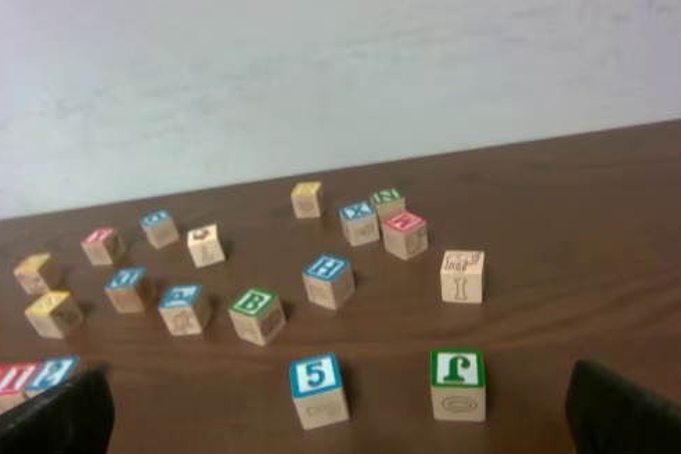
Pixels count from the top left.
**Along the approach direction, how far is the green block @ <456, 363> past the fingertips?
(1) 28.7 cm
(2) 14.0 cm
(3) 20.0 cm
(4) 41.0 cm**
2

**What lateral correction lines the TCP up with the green block @ <456, 363>?
(1) 7.3 cm left
(2) 7.3 cm right**
2

